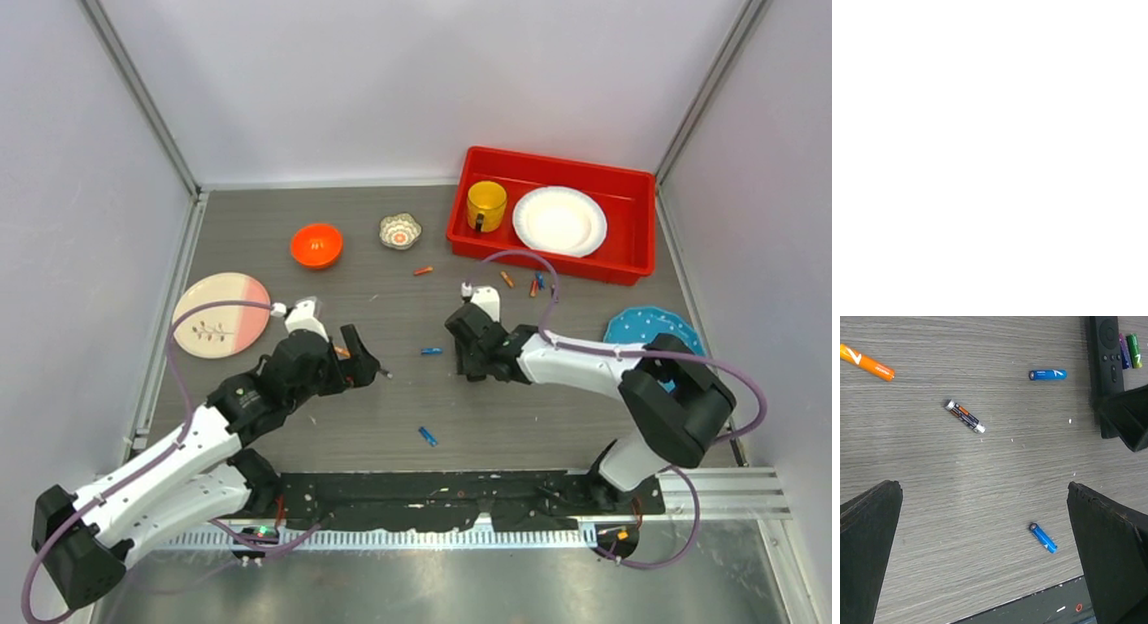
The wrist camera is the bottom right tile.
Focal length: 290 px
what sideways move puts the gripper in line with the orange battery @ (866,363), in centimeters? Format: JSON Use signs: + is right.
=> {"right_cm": -9.0}
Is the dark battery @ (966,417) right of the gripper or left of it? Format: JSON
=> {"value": "left"}
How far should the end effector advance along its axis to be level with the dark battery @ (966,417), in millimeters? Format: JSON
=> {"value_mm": 110}
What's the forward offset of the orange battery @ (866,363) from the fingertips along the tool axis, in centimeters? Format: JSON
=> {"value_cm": 11.2}
